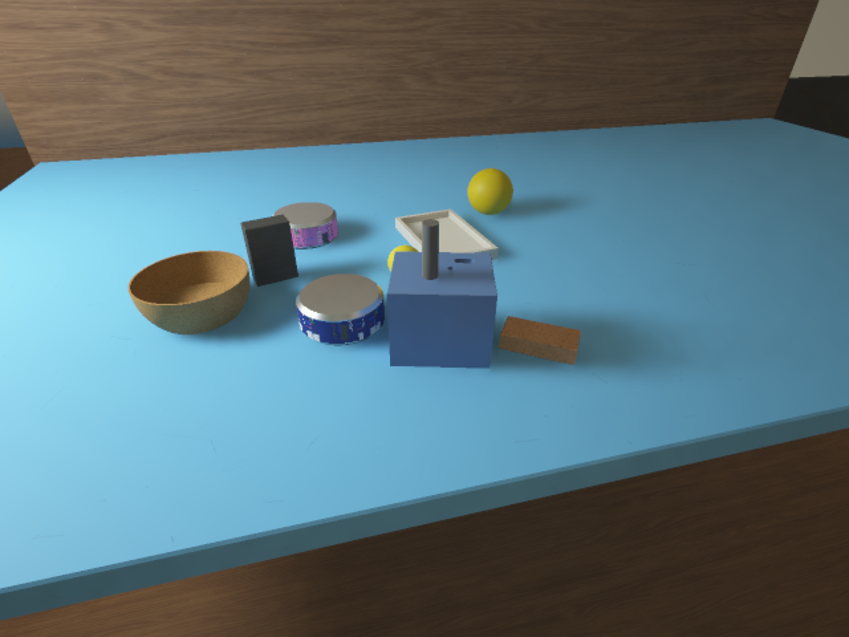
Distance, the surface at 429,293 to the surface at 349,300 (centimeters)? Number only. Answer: 10
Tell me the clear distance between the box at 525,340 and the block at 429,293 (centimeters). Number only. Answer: 1
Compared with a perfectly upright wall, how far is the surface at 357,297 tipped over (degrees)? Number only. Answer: 90
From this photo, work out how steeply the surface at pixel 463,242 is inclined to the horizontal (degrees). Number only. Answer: 1
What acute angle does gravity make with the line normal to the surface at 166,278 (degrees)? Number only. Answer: 76
